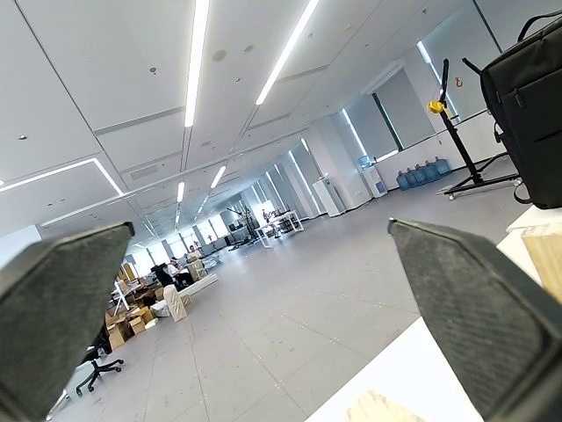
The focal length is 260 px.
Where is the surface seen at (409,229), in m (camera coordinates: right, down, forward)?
(0.040, 0.002, 0.082)

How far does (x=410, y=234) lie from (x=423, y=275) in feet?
0.042

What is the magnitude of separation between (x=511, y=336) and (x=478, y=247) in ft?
0.064

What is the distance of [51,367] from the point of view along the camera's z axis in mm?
61

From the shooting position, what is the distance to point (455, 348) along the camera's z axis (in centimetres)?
6.7

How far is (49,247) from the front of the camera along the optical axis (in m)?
0.063

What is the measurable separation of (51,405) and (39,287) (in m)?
0.027

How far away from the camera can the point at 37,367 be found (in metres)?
0.058

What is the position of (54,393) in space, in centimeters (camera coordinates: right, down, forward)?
(-5.1, 3.9, 6.0)

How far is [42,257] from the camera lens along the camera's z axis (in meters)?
0.060

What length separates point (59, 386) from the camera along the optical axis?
0.202 ft

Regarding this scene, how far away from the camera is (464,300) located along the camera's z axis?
0.062 metres

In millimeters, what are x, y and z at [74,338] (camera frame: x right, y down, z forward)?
(-52, 30, 68)

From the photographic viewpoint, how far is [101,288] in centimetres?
7.9

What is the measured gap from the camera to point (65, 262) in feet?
0.216
